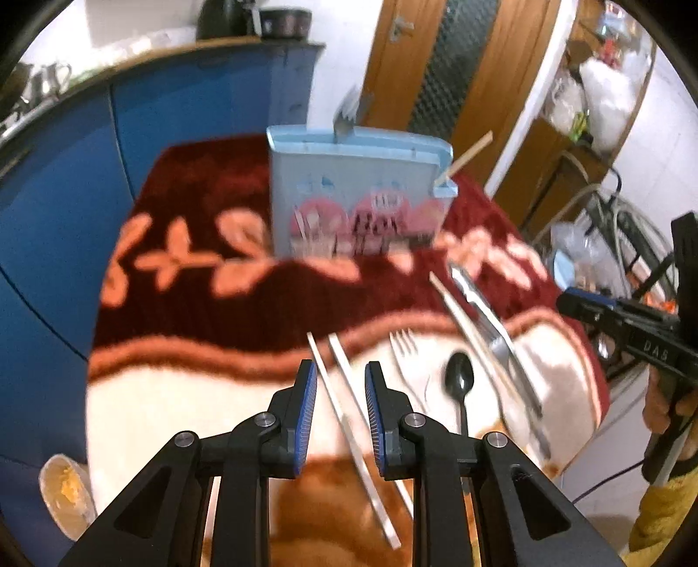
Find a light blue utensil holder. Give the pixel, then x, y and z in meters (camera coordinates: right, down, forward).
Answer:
[356, 196], at (0.011, -0.086, 0.216)

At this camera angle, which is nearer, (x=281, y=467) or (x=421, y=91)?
(x=281, y=467)

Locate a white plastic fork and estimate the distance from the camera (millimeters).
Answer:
[404, 345], 213 millimeters

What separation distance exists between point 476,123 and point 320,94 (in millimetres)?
898

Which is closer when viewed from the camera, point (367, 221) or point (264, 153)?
point (367, 221)

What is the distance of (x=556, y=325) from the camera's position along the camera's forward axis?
10.44 inches

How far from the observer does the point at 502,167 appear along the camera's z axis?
123.8 centimetres

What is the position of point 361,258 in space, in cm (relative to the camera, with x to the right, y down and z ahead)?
(1.9, -4.0, 26.6)

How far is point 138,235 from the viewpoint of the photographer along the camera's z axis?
9.25 inches

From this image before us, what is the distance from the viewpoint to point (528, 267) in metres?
0.321

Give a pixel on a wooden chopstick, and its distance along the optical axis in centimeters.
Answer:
(467, 157), 24.3 centimeters

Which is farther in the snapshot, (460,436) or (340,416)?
(340,416)

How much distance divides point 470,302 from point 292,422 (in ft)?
0.779

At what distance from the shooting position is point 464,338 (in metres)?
0.230

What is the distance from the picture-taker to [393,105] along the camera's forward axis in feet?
3.916

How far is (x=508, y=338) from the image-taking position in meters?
0.233

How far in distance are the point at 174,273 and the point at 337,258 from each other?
16.0 centimetres

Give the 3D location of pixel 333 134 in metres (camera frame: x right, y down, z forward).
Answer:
(-0.010, -0.156, 0.223)

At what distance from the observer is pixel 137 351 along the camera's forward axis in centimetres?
16.8

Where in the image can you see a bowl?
[66,493]

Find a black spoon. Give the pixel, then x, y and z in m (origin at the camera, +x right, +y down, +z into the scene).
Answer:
[459, 384], at (0.091, 0.067, 0.190)

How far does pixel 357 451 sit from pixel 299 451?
11.6cm
